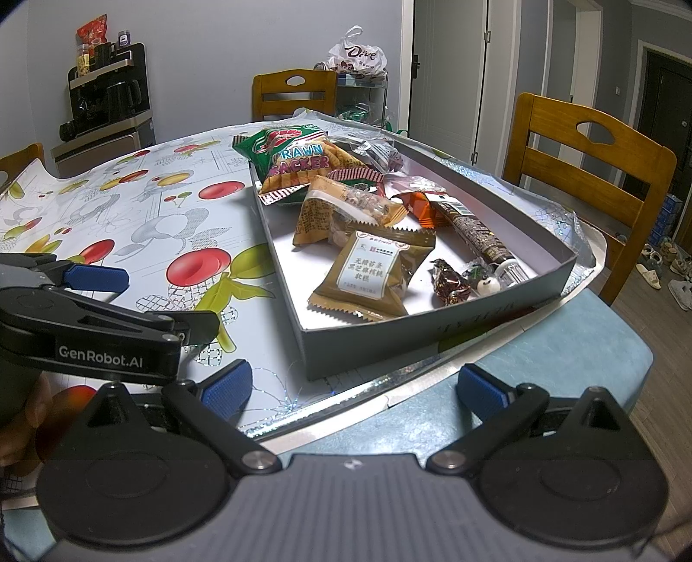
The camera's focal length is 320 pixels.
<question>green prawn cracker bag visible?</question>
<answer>Yes.</answer>
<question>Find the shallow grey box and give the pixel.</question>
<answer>column 414, row 333</answer>
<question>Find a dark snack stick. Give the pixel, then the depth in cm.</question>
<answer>column 480, row 237, 21.8 cm</answer>
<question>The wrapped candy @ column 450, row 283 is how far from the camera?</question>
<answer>It's 19.3 cm away.</answer>
